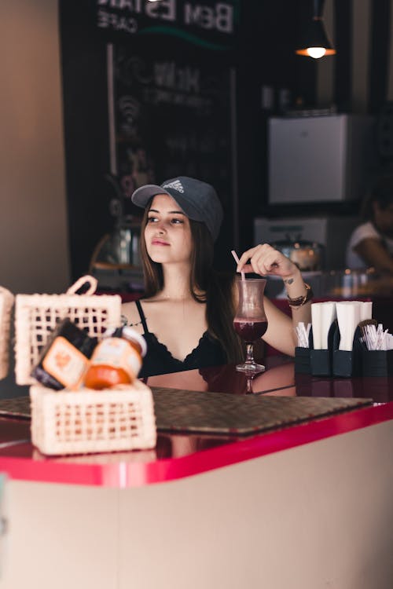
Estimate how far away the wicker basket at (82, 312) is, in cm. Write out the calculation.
Edge pixels: (14, 372), (121, 300)
Real span ≈ 24.3 cm
Span in the image = √((121 - 14)² + (372 - 300)²) = 129 px
Focal length ≈ 950 px
Distance = focal length · real span / span in the image = 950 · 24.3 / 129 = 179.0 cm
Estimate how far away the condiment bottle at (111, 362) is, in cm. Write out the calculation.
Edge pixels: (116, 327), (116, 387)
Real span ≈ 10.0 cm
Span in the image = 387 - 327 = 60 px
Distance = focal length · real span / span in the image = 950 · 10.0 / 60 = 158.3 cm
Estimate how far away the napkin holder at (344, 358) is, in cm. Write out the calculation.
Edge pixels: (358, 325), (356, 377)
Real span ≈ 13.3 cm
Span in the image = √((358 - 356)² + (377 - 325)²) = 52 px
Distance = focal length · real span / span in the image = 950 · 13.3 / 52 = 243.0 cm
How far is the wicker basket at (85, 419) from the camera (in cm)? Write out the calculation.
Edge pixels: (31, 420), (155, 417)
Real span ≈ 20.2 cm
Span in the image = √((155 - 31)² + (420 - 417)²) = 124 px
Distance = focal length · real span / span in the image = 950 · 20.2 / 124 = 154.8 cm
